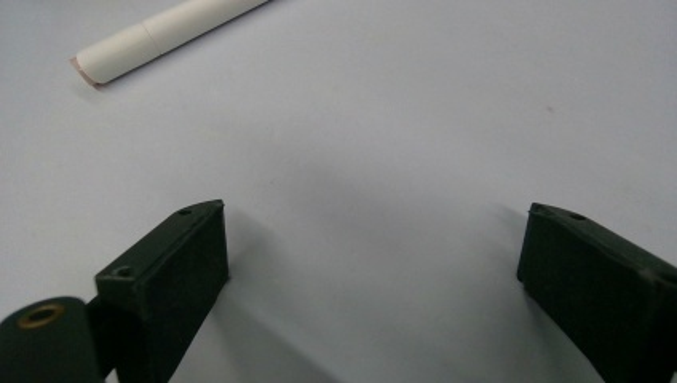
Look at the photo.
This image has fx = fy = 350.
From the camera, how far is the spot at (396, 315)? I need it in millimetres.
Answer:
95mm
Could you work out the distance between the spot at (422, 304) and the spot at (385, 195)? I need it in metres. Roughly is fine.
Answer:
0.03m
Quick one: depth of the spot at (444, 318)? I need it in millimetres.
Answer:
94mm
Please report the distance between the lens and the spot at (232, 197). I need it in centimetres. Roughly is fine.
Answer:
11cm
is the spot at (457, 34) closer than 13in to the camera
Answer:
yes
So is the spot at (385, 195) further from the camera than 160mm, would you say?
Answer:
no
